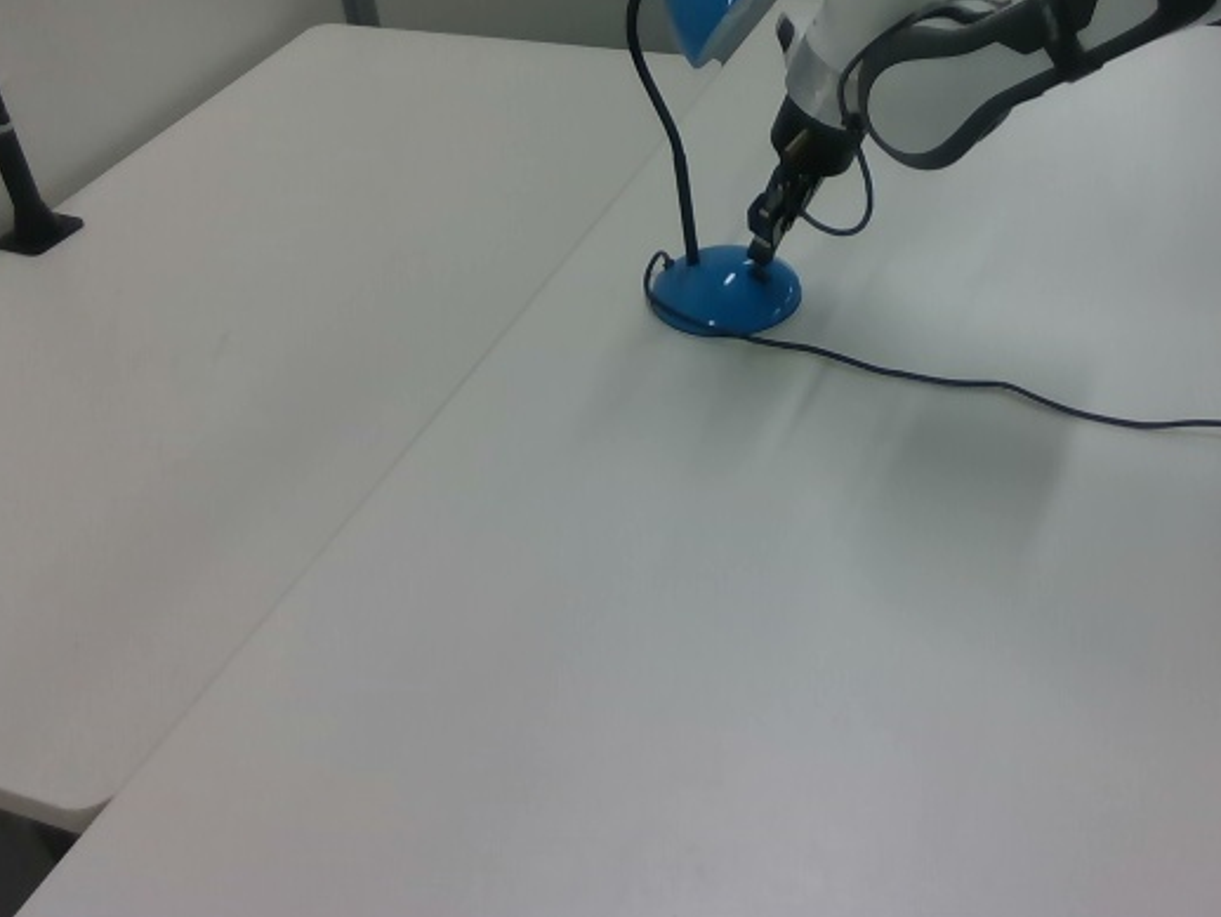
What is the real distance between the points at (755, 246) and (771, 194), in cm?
8.6
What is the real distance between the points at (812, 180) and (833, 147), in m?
0.076
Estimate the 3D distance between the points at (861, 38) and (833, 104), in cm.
6.1
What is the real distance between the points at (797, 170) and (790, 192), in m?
0.020
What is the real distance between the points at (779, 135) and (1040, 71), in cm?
28.0
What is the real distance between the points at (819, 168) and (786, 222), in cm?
7.7
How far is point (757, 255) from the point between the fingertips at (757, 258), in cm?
1.7
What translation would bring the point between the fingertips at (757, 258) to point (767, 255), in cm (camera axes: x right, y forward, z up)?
0.8, -1.5, 0.1
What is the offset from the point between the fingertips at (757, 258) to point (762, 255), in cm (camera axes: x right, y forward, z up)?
0.3, -2.2, 0.0
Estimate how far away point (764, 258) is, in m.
1.284
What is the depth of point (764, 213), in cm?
119.3
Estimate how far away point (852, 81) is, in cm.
110.8
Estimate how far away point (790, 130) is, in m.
1.167
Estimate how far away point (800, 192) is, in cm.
121.3
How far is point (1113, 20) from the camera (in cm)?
91.5
